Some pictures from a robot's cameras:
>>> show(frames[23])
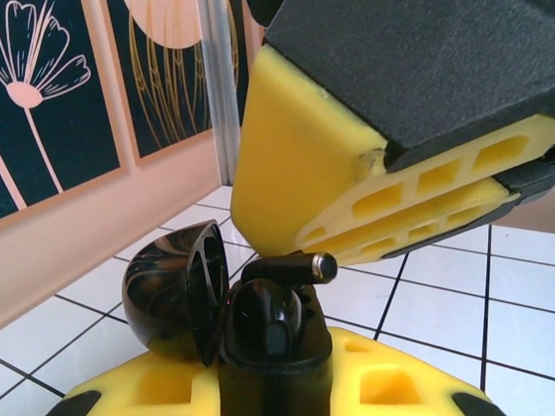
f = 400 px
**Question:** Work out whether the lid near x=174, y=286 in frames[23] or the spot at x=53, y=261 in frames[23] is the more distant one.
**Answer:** The spot at x=53, y=261 in frames[23].

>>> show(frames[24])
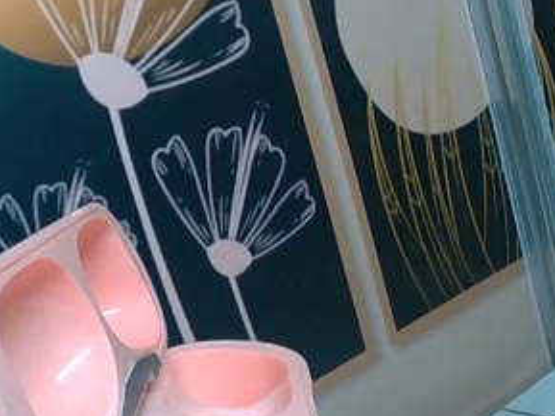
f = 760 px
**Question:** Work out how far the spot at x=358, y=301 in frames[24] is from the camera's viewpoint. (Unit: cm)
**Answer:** 71 centimeters.

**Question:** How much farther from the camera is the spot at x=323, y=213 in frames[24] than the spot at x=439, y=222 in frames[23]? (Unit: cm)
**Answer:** 58 centimeters.

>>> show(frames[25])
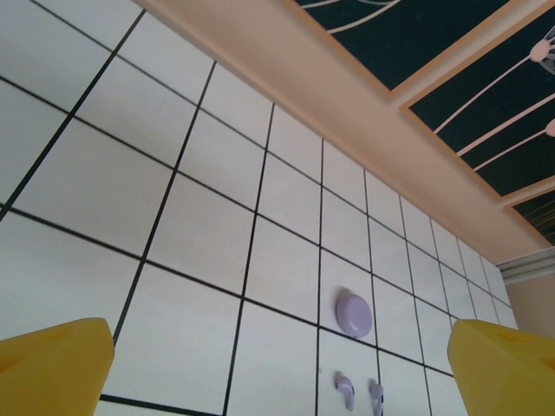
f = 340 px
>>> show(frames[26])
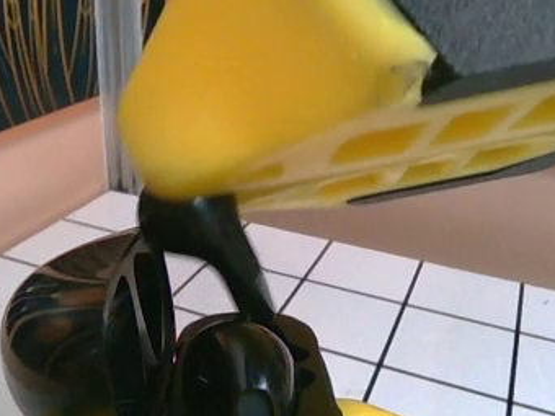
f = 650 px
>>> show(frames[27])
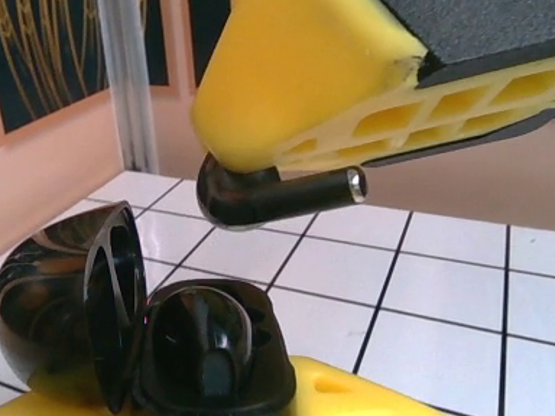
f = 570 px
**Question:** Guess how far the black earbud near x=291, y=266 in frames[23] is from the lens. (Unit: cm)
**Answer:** 7 centimeters.

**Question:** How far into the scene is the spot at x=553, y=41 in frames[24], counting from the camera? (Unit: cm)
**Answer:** 80 centimeters.

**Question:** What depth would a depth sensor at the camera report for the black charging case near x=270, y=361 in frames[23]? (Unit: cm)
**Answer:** 6 centimeters.

